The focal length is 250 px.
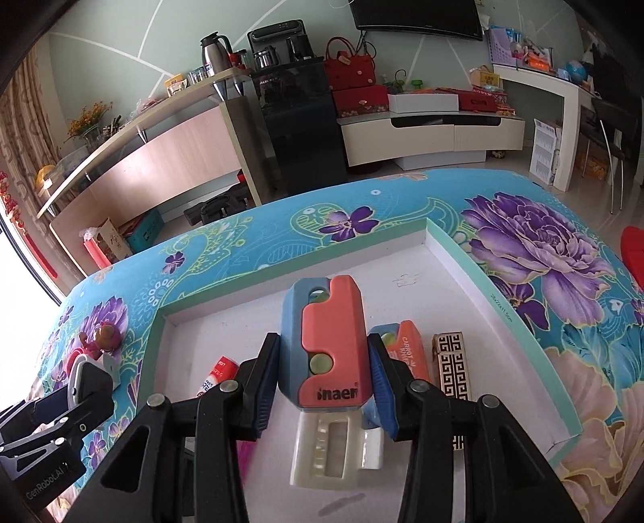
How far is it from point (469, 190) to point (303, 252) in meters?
0.238

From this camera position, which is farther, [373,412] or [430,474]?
[373,412]

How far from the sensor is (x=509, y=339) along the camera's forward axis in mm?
136

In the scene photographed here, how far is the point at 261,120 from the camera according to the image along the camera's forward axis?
1179 mm

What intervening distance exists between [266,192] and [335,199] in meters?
0.894

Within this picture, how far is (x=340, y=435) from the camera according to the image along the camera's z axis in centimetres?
11.4

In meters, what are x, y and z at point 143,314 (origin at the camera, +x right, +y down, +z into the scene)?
(-0.228, 0.049, 0.255)

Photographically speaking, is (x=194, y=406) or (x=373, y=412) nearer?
(x=194, y=406)

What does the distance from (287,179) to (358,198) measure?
96.3cm

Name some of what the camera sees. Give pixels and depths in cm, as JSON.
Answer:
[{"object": "patterned box", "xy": [453, 362], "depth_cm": 13.3}, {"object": "tray", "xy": [403, 266], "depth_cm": 22.1}, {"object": "cream hair clip", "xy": [334, 455], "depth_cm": 10.6}]

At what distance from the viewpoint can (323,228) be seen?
0.929ft

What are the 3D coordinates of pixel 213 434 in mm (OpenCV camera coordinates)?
(-29, 43, 52)

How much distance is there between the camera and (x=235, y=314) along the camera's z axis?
22.5 cm

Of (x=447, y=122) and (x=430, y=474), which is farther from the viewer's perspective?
(x=447, y=122)

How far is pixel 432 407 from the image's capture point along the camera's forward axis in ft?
0.204

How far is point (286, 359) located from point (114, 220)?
1.881 metres

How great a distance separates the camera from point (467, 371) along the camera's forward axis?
0.126 metres

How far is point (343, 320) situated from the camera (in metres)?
0.114
